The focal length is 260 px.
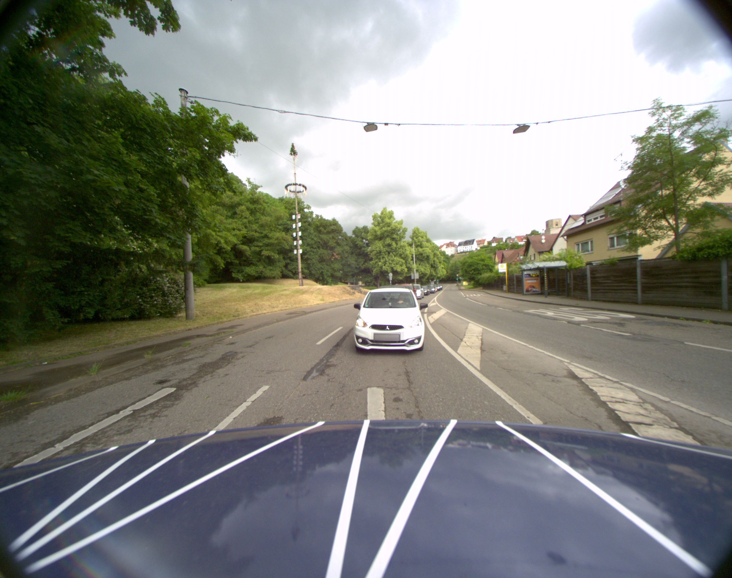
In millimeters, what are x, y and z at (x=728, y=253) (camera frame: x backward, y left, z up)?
(-8594, -12059, 1266)

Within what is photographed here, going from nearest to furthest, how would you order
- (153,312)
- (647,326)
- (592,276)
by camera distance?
(647,326)
(153,312)
(592,276)

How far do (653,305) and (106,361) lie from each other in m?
19.6

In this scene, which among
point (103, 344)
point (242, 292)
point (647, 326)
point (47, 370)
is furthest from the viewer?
point (242, 292)

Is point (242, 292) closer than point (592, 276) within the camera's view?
No

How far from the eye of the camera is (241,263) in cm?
3878

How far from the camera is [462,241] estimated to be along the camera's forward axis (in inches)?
1476

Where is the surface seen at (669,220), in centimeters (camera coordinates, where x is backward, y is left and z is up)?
(-1201, -1409, 331)

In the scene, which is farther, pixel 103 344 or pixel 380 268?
pixel 380 268

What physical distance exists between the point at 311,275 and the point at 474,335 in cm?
4806

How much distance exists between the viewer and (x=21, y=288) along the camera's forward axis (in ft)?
17.9

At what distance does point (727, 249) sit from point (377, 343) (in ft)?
41.2

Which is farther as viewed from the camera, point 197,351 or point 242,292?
point 242,292

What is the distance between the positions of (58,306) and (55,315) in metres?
0.29

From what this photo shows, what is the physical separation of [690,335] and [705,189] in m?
7.48

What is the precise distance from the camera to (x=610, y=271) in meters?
13.5

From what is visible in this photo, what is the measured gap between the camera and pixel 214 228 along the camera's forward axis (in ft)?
30.5

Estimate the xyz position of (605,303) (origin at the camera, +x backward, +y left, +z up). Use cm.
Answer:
(-1390, -1285, -61)

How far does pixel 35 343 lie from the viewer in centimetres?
666

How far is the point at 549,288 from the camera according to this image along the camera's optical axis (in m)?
21.3

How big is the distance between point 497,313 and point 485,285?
3559 cm

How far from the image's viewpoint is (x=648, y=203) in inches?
461

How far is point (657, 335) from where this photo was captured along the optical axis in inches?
283
